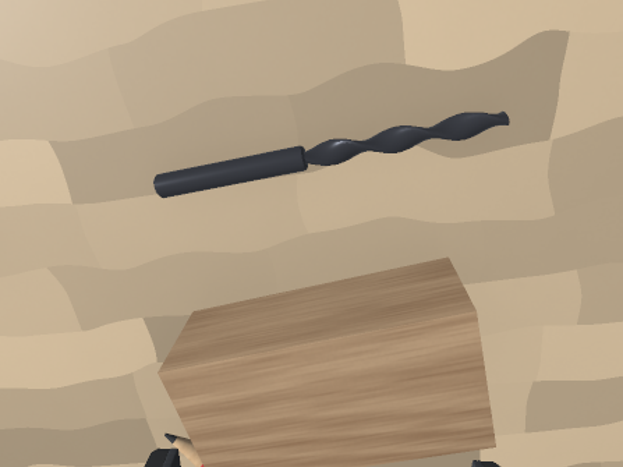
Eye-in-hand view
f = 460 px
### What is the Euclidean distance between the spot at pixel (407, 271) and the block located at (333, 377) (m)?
About 0.029 meters, straight-line.

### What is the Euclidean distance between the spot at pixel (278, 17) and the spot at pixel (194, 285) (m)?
About 0.060 meters, straight-line.

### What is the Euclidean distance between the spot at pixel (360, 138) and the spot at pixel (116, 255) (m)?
About 0.062 meters, straight-line.

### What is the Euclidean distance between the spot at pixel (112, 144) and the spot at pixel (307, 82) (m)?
About 0.043 meters, straight-line.

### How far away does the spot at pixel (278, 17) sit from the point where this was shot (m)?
Somewhere near 0.086 meters.

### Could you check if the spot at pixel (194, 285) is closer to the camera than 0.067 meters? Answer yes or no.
no

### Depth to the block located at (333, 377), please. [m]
That's 0.086 meters.

